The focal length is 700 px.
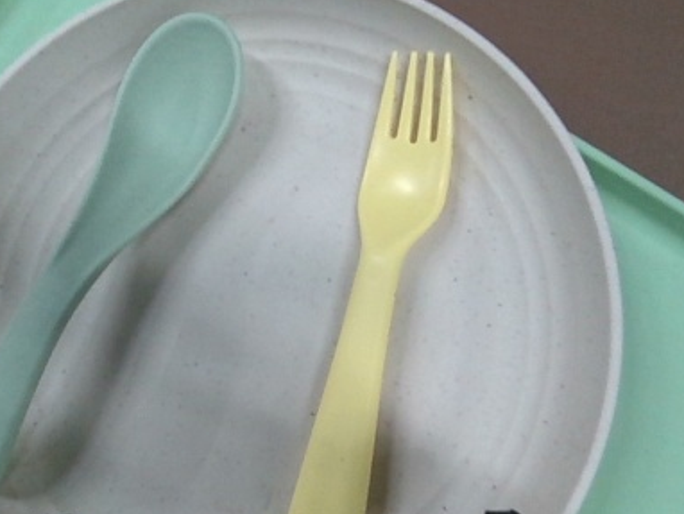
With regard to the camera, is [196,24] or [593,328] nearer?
[593,328]

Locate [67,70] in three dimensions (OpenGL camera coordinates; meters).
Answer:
(-0.081, 0.055, -0.204)

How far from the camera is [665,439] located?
0.614ft

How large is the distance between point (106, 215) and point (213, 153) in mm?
35

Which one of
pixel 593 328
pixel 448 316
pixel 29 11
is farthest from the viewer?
pixel 29 11

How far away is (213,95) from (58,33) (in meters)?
0.047

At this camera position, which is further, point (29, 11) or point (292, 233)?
point (29, 11)

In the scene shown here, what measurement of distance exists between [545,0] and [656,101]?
1.79 inches

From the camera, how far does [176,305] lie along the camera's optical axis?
20.7cm

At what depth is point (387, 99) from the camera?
0.202m

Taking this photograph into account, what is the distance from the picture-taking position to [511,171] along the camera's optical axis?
0.195m

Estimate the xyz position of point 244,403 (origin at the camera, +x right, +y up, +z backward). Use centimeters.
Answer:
(-2.8, -4.3, -20.0)

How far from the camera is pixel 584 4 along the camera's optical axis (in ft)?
0.701

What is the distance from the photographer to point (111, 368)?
20.6 centimetres

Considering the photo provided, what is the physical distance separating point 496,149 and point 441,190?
0.020 meters

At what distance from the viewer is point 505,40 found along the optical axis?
21.5 centimetres

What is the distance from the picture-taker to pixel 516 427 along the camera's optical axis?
188 millimetres

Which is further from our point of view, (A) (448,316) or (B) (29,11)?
(B) (29,11)

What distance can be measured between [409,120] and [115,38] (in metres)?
0.089

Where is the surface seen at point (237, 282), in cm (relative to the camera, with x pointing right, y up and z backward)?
(-3.1, -0.8, -20.6)

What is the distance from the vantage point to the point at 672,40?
0.209 meters

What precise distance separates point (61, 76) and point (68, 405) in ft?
0.322

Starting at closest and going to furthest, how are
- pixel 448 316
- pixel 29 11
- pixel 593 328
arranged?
pixel 593 328, pixel 448 316, pixel 29 11
